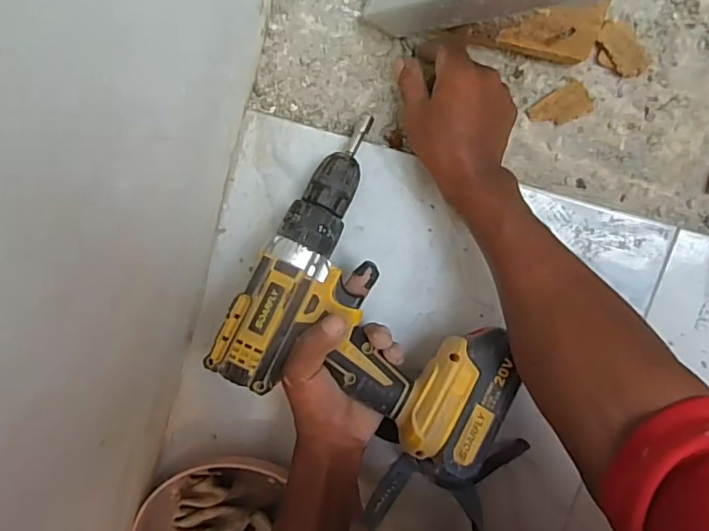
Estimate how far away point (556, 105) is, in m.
0.457
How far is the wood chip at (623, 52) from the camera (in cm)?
44.9
